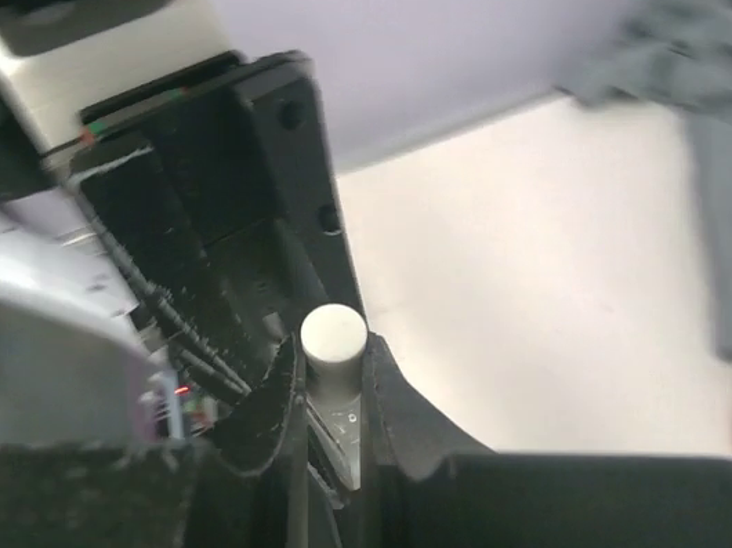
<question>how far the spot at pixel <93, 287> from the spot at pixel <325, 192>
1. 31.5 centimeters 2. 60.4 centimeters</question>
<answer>1.</answer>
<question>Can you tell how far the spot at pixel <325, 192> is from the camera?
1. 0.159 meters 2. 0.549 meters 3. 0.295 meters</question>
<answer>1.</answer>
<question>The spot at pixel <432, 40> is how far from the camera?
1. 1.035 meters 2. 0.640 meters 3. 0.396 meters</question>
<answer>2.</answer>
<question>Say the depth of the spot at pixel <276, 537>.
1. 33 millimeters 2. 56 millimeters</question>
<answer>2.</answer>
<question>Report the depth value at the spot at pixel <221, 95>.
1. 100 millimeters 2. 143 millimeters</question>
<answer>2.</answer>
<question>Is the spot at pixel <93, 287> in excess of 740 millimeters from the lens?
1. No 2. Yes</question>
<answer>1.</answer>
